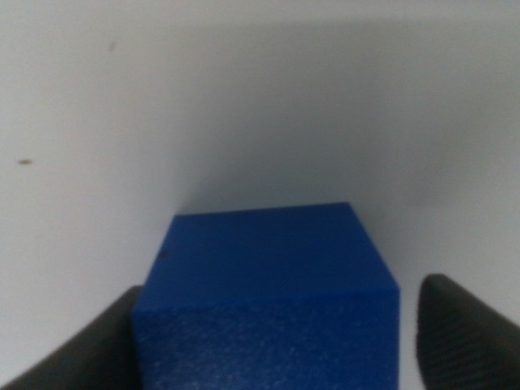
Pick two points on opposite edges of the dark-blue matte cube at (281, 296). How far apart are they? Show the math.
Physical size ≈ 4.5 cm
Edge pixels: (140, 296), (398, 296)
Size in pixels = 398 − 140 = 258 px
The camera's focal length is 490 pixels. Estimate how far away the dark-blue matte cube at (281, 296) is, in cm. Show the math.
Distance = focal length × physical size ÷ size in pixels = 490 × 4.5 ÷ 258 = 8.5 cm
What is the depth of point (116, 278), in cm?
14.1
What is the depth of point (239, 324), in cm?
8.4
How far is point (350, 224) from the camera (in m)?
0.118
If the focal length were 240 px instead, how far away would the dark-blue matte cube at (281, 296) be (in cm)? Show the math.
Distance = focal length × physical size ÷ size in pixels = 240 × 4.5 ÷ 258 = 4.2 cm
